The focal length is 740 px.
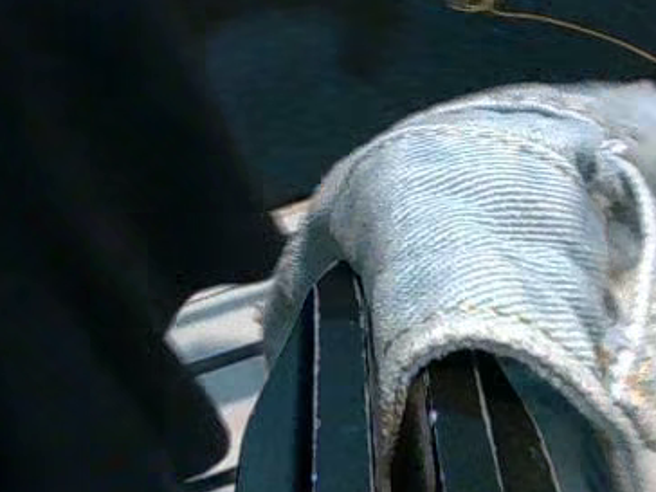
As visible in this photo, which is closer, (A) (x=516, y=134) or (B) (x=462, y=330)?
(B) (x=462, y=330)

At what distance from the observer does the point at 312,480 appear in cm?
7.0

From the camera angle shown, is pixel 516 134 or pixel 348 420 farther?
pixel 516 134

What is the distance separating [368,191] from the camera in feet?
0.35

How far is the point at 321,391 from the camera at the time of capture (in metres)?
0.08

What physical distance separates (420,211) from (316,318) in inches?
0.77

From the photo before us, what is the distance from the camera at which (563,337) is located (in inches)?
3.02

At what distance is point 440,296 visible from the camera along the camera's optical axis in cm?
7.9

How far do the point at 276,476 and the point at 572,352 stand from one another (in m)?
0.03

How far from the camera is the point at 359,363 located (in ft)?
0.26

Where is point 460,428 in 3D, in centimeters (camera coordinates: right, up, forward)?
(1.3, -1.7, 7.2)

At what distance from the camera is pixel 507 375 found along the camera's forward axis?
0.08 metres

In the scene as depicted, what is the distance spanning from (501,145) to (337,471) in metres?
0.06

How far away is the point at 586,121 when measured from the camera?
114 mm

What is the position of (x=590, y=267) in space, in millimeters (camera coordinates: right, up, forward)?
(31, -2, 87)

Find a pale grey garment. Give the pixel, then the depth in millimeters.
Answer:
[500,238], 86 millimeters

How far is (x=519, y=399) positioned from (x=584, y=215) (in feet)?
0.10
